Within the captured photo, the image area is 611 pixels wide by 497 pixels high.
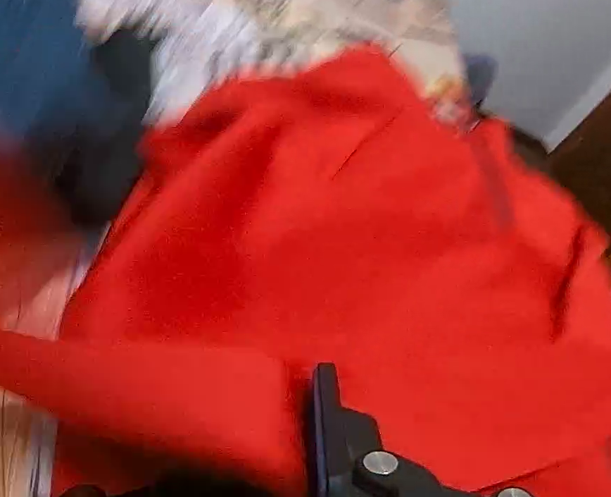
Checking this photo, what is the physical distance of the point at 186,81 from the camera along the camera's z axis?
12.45 inches

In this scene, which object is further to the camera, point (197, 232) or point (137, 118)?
point (137, 118)

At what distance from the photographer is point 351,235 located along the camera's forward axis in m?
0.26

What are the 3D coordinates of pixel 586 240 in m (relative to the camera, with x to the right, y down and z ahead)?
(0.264, -0.011, 0.345)

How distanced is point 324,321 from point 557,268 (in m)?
0.22

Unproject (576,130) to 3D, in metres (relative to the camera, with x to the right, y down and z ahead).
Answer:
(1.397, -0.623, 1.856)

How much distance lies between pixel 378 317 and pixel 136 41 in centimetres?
28.5

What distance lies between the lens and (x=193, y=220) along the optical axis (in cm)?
20.0

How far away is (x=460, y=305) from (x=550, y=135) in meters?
2.26

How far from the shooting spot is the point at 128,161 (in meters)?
0.23

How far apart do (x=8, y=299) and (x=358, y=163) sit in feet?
0.80

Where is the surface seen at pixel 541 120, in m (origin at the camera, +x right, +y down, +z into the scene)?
(1.232, -0.679, 1.953)

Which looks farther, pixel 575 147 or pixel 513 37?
pixel 575 147

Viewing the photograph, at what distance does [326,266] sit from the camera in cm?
24.3

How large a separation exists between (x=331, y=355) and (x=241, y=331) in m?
0.04

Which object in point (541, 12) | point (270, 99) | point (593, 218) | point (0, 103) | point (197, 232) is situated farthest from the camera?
point (593, 218)

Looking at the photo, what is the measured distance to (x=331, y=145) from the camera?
29.6 cm

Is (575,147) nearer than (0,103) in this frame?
No

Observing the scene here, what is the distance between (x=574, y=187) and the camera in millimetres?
1866

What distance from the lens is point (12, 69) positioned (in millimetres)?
132

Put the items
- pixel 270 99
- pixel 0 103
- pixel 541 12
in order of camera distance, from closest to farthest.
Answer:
pixel 0 103 → pixel 270 99 → pixel 541 12

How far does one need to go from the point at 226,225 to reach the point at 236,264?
2.0cm

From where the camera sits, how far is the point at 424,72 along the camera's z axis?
0.62m
